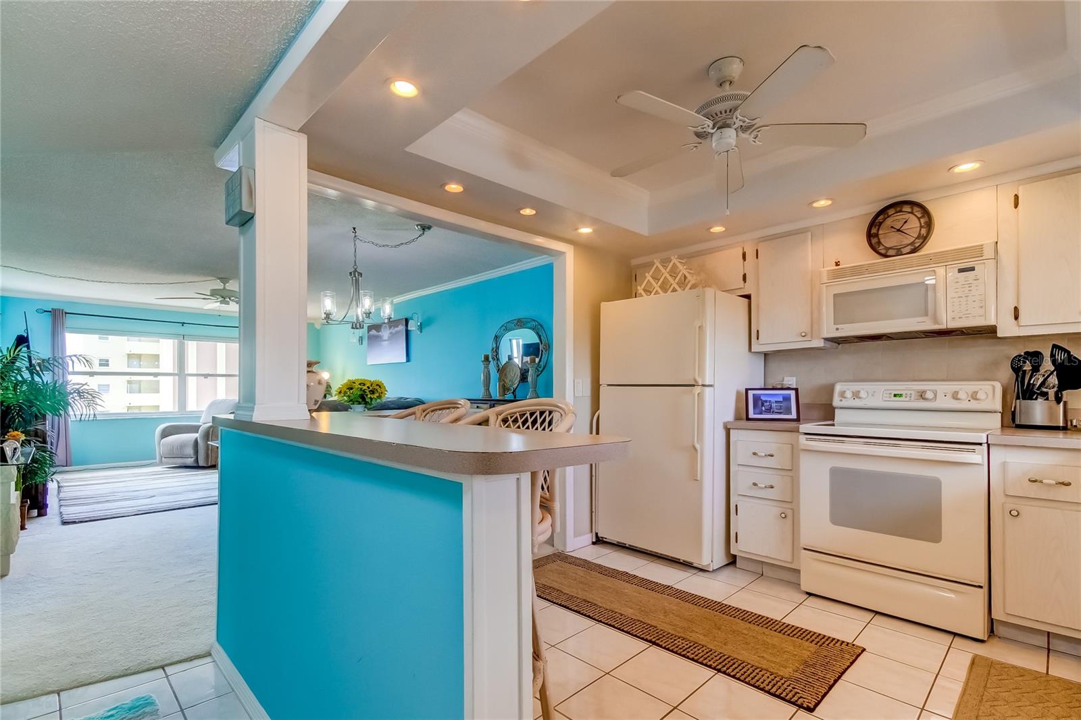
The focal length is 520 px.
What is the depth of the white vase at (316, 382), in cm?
231.1
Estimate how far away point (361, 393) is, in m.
3.63
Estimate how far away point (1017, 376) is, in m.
2.43
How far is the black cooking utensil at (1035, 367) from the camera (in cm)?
238.9
